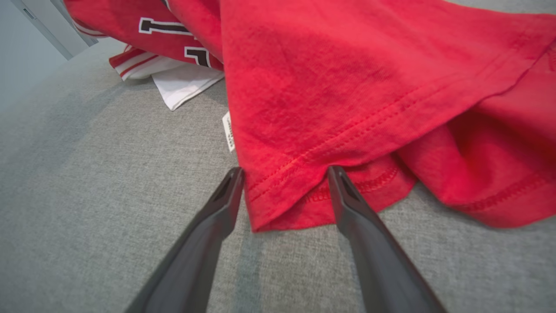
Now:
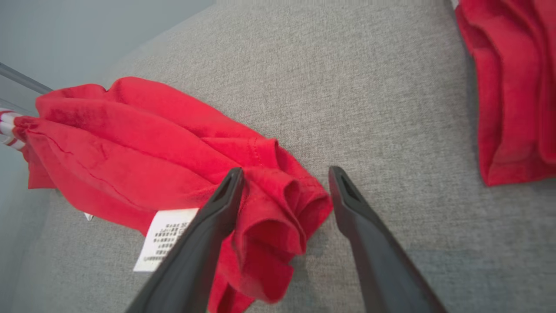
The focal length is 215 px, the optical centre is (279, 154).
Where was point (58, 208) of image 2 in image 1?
[117, 99]
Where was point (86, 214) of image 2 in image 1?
[168, 104]
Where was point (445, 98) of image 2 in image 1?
out of view
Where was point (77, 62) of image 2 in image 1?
hidden
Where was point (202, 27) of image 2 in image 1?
out of view
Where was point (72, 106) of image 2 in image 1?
out of view
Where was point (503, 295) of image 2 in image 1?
out of view
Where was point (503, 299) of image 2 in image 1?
out of view
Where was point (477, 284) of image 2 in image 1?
out of view
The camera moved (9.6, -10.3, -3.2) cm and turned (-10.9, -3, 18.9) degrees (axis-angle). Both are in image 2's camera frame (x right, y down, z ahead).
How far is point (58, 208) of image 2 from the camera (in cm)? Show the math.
In image 1: (117, 99)
Lens distortion: too large to triangulate
Estimated depth ≈ 23.8 cm
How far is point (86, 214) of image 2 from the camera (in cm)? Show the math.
In image 1: (168, 104)
Lens distortion: too large to triangulate
Estimated depth ≈ 20.0 cm
